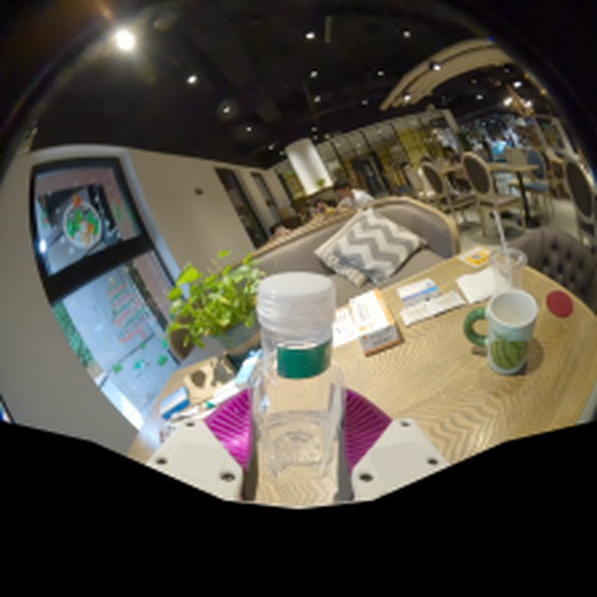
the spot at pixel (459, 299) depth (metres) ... 0.42
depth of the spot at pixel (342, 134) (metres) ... 4.85
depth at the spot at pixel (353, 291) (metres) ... 1.19
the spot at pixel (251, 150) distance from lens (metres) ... 4.45
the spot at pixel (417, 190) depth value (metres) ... 3.25
